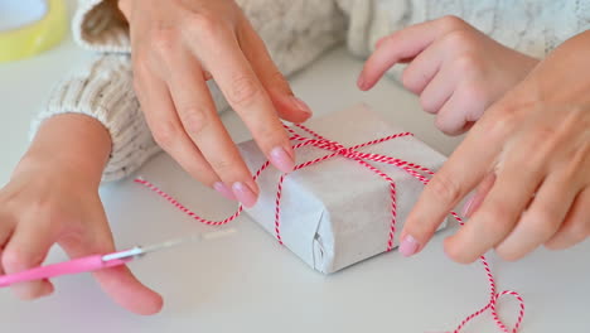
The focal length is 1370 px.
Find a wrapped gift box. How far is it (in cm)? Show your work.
Location: (341, 191)
Edge pixels: (270, 231), (426, 145)
Apparent span = √((426 − 270)² + (231 − 145)²) = 178 px
Actual span ≈ 9.5 cm
Distance = focal length × actual span / apparent span = 1370 × 9.5 / 178 = 73.1 cm
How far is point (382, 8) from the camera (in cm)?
90.8
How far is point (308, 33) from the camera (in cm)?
92.1
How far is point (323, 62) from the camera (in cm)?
92.6
